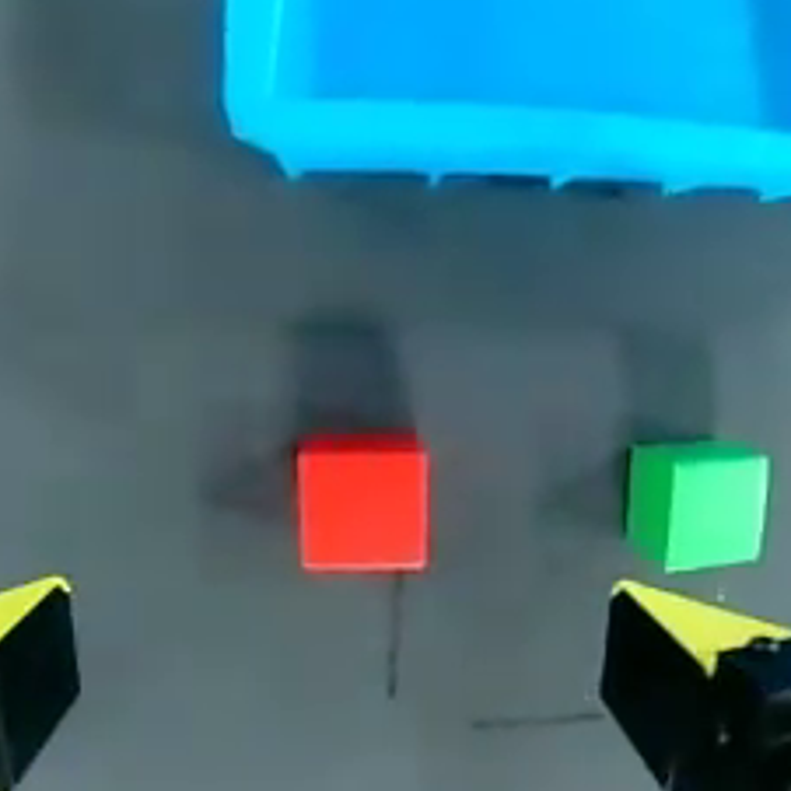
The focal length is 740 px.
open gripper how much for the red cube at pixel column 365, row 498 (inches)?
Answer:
About 1.2 inches.
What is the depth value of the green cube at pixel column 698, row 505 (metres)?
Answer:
About 0.168 metres.
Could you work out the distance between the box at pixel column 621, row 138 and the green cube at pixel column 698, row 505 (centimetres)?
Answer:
About 9.9 centimetres.
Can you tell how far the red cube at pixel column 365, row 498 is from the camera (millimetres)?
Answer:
About 171 millimetres.
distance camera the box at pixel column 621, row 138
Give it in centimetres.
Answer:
About 12.6 centimetres.
